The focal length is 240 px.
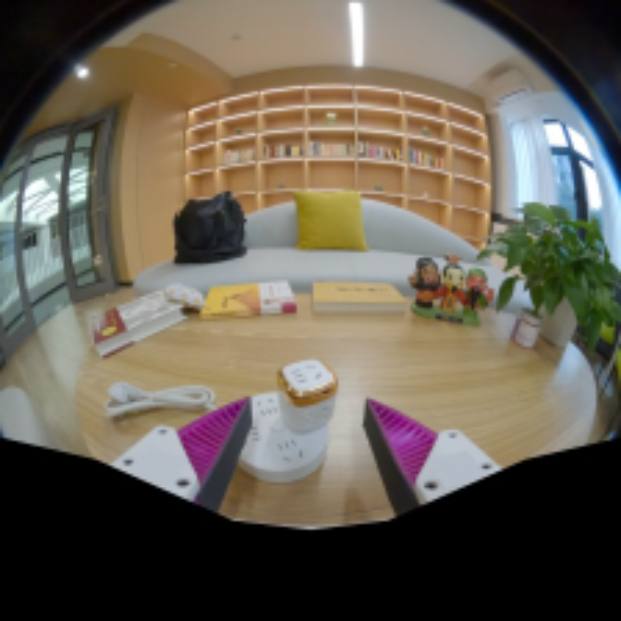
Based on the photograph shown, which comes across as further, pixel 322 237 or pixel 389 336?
pixel 322 237

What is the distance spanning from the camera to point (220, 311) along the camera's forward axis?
0.47m

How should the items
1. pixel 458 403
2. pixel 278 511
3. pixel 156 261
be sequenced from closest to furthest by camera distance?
pixel 278 511
pixel 458 403
pixel 156 261

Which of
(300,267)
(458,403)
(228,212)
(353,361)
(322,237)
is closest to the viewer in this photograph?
(458,403)

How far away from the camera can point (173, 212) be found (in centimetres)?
241.1

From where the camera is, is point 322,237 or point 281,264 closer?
point 281,264

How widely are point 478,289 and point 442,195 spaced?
270.4cm

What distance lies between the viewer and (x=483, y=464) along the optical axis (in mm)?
61

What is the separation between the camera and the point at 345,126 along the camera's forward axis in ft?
7.11

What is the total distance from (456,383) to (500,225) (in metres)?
3.04

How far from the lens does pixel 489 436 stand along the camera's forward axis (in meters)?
0.20

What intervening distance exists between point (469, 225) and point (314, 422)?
3.30 meters

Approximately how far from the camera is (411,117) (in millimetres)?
1920

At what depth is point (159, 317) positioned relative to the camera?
1.353 feet

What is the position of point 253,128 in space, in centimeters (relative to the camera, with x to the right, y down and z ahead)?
(-70.2, -221.4, 228.9)

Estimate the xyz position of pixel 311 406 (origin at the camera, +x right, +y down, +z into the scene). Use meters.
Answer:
(0.001, 0.078, 0.185)

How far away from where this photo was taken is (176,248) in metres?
1.04

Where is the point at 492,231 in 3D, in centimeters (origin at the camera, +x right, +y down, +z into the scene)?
(230.5, -99.4, 230.7)

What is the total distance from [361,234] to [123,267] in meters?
2.24

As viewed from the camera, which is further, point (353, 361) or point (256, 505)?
point (353, 361)

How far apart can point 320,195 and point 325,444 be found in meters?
1.33

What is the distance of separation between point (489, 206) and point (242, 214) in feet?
9.38

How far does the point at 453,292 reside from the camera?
18.44 inches
